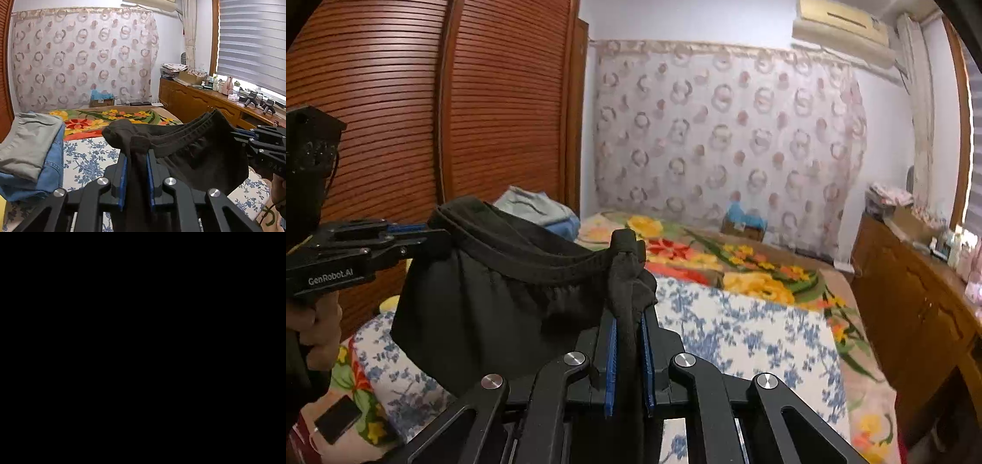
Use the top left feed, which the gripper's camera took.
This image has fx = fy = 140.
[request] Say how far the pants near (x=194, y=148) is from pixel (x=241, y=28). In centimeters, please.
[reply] 205.3 cm
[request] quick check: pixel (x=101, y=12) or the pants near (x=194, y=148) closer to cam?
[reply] The pants near (x=194, y=148)
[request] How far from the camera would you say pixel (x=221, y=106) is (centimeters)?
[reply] 137.9 cm
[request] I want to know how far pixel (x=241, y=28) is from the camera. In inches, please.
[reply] 51.0 in
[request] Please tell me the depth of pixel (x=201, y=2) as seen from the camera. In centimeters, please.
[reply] 164.6 cm
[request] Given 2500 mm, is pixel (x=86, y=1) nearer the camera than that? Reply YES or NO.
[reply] YES
